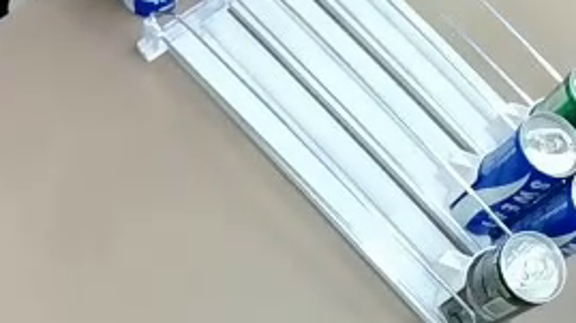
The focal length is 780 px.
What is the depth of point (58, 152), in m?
0.59
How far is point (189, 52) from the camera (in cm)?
63.6
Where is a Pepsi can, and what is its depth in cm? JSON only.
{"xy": [529, 165], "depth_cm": 53.4}
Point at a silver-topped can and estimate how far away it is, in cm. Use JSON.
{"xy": [517, 277], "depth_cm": 52.1}
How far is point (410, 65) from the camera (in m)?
0.69
